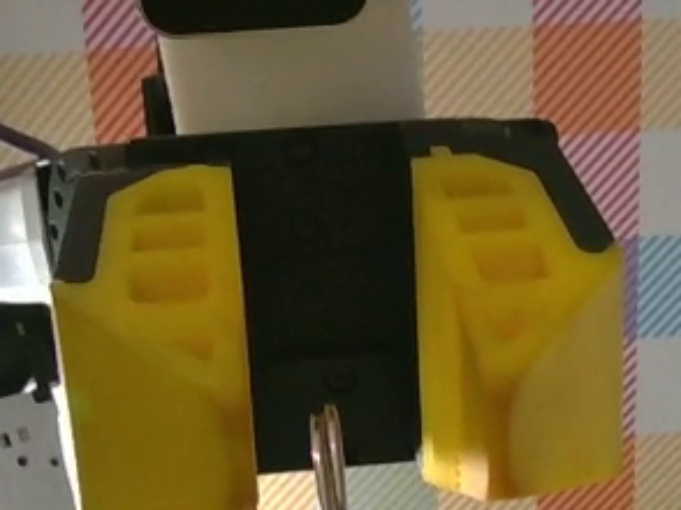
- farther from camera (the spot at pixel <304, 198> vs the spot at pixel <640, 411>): The spot at pixel <640, 411>.
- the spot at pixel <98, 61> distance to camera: 70.9 centimeters.
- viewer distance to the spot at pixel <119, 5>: 70.1 centimeters.
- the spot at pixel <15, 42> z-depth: 70.2 centimeters.
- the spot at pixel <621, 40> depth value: 72.3 centimeters.
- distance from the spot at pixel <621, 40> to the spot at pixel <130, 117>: 39.1 centimeters.
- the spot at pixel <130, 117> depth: 71.8 centimeters.
